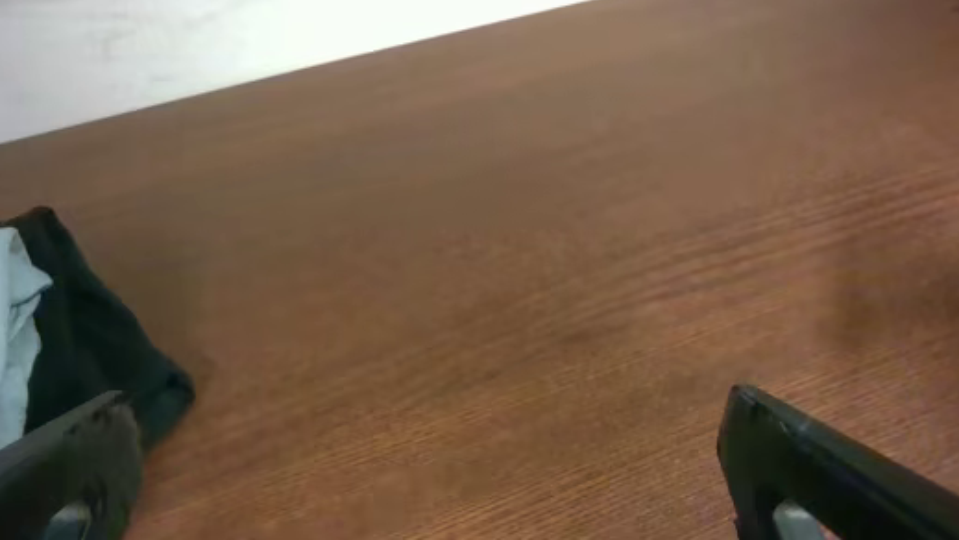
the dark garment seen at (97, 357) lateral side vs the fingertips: left
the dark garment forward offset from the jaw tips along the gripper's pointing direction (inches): 6.1
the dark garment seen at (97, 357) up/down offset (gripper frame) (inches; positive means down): 4.6
